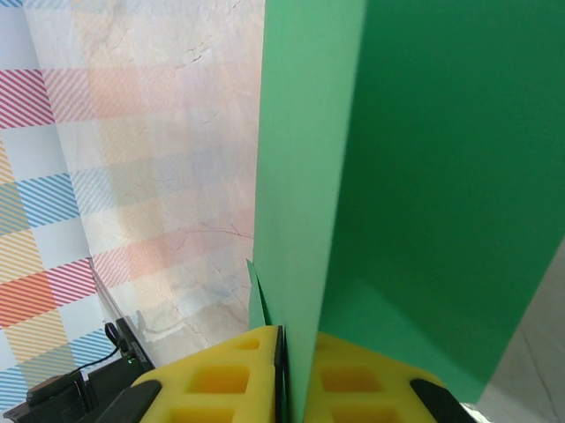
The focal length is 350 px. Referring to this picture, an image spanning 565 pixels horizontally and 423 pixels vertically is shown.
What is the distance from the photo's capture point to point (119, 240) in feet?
1.28

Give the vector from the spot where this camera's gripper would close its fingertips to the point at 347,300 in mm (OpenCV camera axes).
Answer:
(20, -8, 14)

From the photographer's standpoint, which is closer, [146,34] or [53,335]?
[146,34]

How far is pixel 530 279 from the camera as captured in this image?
0.07 meters

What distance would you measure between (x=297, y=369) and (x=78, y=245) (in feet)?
2.36

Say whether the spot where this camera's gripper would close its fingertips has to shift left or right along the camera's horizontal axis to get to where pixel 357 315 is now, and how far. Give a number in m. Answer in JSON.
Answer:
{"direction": "right", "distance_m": 0.023}

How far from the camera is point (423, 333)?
9.1 centimetres

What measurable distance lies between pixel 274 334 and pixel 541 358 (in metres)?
0.06

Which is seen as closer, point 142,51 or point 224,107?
point 224,107

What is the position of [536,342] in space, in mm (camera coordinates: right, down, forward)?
(54, 27, 73)

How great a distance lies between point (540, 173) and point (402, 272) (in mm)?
39

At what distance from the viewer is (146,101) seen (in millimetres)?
211

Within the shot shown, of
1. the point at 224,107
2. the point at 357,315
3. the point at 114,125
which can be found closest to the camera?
the point at 357,315

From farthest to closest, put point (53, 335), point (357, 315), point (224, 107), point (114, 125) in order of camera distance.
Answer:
point (53, 335)
point (114, 125)
point (224, 107)
point (357, 315)

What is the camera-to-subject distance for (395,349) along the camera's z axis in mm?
100

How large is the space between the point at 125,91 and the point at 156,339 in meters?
0.26

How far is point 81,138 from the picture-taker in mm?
407

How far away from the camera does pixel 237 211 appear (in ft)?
0.52

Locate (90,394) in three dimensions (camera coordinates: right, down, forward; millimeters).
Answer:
(-228, 221, 418)

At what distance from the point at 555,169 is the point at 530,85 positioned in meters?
0.01

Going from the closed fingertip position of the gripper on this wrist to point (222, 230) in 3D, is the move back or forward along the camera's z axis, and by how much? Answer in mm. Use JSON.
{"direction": "forward", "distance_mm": 83}

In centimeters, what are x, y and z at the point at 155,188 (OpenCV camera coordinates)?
(-8.5, -1.7, 24.1)

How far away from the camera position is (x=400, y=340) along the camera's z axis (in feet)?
0.32

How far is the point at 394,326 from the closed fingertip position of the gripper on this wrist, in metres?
0.03

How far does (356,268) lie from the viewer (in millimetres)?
100

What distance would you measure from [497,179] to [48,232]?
729 millimetres

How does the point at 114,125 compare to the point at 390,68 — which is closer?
the point at 390,68
